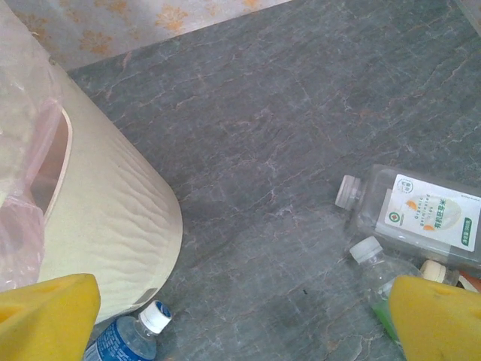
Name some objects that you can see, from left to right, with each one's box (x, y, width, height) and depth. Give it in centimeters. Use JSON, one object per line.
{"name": "pink plastic bag", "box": [0, 0, 62, 291], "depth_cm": 14.4}
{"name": "cream trash can", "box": [32, 65, 151, 258], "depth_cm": 22.0}
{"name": "clear rectangular plastic bottle", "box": [336, 165, 145, 105], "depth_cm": 31.4}
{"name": "clear green plastic bottle", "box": [349, 236, 73, 108], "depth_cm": 30.7}
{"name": "bottle with beige cap", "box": [420, 260, 61, 33], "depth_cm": 31.1}

